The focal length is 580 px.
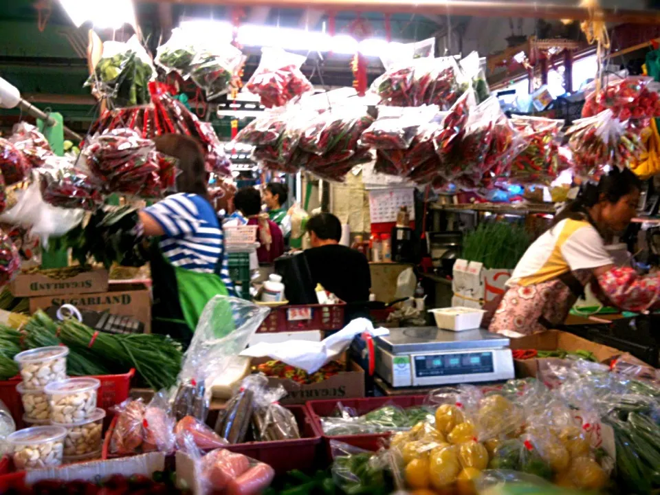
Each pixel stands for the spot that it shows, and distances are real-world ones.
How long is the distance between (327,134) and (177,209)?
28.5 inches

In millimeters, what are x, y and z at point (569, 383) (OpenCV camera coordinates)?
(838, 477, 2039)

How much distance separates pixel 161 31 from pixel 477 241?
320 centimetres

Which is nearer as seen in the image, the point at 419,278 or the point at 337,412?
the point at 337,412

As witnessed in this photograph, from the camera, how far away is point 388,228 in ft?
22.7

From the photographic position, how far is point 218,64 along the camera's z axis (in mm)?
2629

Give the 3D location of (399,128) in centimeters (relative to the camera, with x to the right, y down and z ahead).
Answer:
(29, -51, 249)

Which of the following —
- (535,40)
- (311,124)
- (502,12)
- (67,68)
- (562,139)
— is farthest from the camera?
(67,68)

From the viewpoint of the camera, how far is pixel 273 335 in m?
3.35

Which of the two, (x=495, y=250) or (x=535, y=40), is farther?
(x=495, y=250)

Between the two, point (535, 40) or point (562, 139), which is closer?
point (562, 139)

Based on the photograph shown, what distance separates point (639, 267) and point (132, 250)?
2955 millimetres

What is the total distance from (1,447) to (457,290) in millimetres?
4244

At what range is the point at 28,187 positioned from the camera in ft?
8.17

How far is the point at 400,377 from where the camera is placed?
223 cm

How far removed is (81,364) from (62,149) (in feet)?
6.59

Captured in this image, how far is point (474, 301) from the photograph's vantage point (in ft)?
16.3

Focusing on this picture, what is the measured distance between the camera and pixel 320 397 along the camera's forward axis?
2193mm

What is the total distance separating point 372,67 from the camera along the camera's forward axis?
5703mm

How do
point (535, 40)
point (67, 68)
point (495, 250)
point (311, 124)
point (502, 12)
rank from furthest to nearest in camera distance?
point (67, 68), point (495, 250), point (535, 40), point (311, 124), point (502, 12)

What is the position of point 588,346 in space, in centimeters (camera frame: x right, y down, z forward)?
(119, 46, 268)

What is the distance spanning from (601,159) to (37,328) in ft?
8.42

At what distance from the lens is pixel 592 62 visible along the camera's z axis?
14.0 feet
